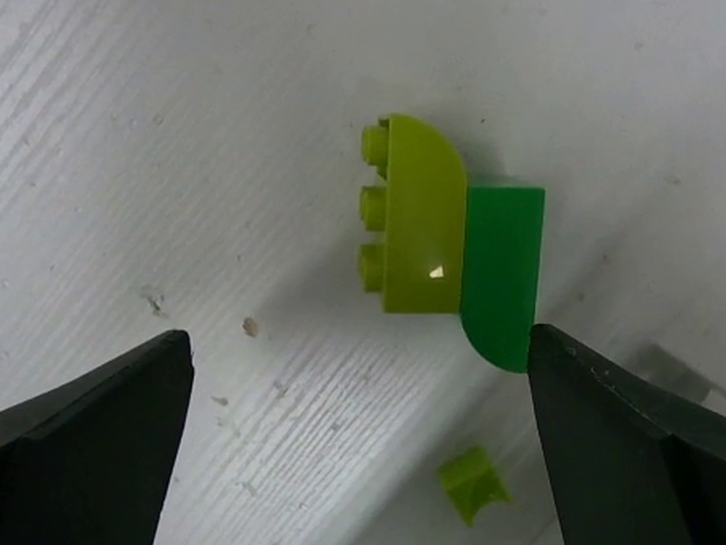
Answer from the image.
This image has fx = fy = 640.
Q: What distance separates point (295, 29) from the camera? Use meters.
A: About 0.166 meters from the camera.
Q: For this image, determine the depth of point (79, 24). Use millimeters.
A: I'd estimate 163 millimeters.
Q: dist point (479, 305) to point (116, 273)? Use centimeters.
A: It comes to 10.1 centimeters.
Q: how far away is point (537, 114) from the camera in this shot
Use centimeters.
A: I'd estimate 17.6 centimeters.
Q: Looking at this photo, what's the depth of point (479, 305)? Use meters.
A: Approximately 0.154 meters.
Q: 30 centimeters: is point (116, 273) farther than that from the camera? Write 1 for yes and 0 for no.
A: 0
